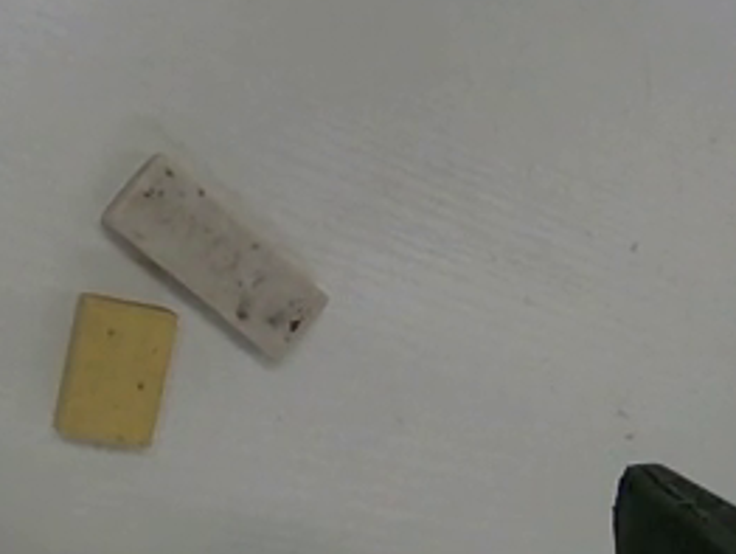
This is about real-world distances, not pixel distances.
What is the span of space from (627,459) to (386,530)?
76mm

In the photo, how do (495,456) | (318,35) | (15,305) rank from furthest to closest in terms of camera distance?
(495,456) > (318,35) > (15,305)

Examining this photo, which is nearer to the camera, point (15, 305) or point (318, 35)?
point (15, 305)

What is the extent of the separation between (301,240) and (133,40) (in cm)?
6.2

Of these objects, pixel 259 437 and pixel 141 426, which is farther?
pixel 259 437

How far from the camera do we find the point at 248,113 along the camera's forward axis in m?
0.264

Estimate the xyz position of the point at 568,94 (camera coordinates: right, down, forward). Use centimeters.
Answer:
(5.3, -4.8, 29.7)

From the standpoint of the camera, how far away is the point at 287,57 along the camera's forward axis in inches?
10.50

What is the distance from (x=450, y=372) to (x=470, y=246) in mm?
34

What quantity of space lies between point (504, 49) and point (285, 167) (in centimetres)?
6.7

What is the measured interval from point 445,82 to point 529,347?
0.243ft

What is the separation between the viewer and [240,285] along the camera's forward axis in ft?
0.846

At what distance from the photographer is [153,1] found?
25.3 cm

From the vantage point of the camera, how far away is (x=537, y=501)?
12.05 inches

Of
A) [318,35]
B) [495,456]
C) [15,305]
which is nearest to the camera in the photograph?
[15,305]

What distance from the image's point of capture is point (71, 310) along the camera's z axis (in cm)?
25.2

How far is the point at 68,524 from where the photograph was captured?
0.256 meters

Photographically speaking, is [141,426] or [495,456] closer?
[141,426]

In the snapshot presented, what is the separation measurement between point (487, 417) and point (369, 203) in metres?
0.067

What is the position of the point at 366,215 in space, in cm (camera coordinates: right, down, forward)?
(-0.1, -1.5, 27.8)

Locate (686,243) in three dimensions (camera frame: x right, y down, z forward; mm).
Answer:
(90, -9, 316)

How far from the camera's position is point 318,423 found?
27.8cm

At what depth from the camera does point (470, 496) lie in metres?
0.297
